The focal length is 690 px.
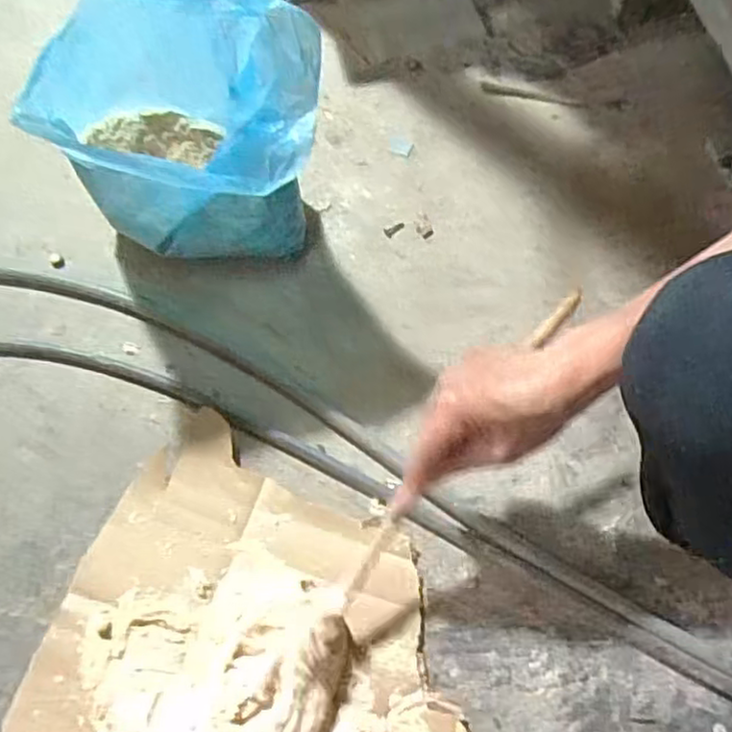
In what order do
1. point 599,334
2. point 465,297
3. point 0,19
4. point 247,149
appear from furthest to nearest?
point 0,19
point 465,297
point 247,149
point 599,334

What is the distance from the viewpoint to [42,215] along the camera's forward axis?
2.066 feet

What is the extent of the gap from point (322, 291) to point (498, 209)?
18.7 centimetres

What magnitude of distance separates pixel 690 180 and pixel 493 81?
22.2 cm

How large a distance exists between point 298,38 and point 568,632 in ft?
1.425

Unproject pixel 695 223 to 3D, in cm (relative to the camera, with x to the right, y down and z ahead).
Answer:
(30.2, -13.1, 63.3)

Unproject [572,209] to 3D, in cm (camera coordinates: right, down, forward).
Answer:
(19.6, -14.8, 65.4)

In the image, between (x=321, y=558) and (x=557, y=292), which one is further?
(x=557, y=292)

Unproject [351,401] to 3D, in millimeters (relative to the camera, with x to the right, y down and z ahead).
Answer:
(-12, 28, 549)

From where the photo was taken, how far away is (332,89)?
2.325 ft

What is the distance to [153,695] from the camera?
17.25 inches

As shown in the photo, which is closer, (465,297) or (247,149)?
(247,149)

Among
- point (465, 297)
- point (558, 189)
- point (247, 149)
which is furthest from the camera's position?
point (558, 189)

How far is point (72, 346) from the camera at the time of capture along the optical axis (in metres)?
0.567

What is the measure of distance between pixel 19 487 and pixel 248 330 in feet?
0.693

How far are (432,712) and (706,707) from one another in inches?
7.00

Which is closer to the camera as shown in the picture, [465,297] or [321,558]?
[321,558]

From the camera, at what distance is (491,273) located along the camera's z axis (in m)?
0.608

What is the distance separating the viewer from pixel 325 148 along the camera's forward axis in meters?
0.677

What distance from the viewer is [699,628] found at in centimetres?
46.4

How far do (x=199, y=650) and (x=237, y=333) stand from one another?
0.248 meters

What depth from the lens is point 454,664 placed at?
1.496ft

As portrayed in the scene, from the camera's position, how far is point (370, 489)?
1.688ft
